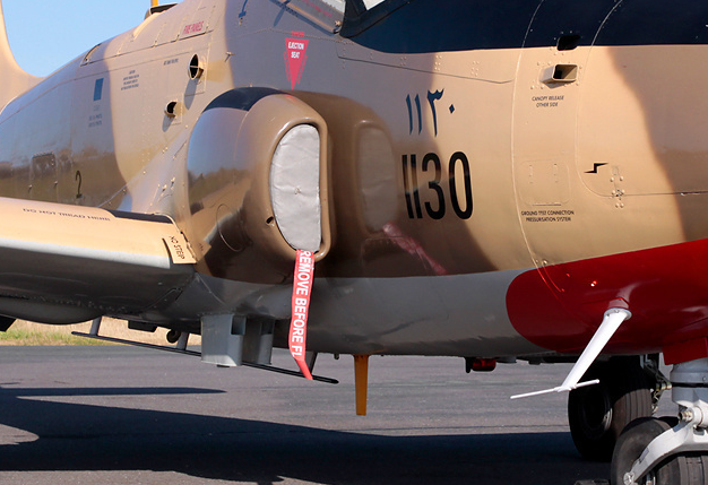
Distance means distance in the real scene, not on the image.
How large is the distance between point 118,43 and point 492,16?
15.7ft

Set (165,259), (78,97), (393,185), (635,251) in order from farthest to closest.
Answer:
(78,97) > (165,259) > (393,185) > (635,251)

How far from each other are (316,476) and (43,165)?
3.53m

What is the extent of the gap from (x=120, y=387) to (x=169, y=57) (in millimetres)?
9498

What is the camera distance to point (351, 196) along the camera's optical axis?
6762 millimetres

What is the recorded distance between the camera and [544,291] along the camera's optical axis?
19.4 feet

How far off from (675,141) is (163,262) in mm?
3479

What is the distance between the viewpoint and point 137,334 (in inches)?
1547

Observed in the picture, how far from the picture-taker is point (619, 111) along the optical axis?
17.7ft

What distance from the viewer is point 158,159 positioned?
28.6ft

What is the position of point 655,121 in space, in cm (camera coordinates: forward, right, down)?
(528, 124, -50)

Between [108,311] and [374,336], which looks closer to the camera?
[374,336]

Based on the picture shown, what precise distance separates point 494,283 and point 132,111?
13.3 ft

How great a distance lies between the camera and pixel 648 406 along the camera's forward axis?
9590mm

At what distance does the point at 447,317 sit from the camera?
6.59 meters

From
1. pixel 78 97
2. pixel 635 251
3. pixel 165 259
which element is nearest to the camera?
pixel 635 251

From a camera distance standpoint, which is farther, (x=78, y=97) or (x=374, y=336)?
(x=78, y=97)

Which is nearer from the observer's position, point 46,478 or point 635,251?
point 635,251

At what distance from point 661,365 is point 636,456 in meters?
3.90

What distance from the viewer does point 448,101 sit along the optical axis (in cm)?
614

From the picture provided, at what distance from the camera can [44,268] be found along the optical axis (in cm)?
772

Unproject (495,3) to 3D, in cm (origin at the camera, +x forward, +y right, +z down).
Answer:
(612, 67, -114)

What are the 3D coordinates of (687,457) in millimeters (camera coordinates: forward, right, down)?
(6141, 1579, 1018)
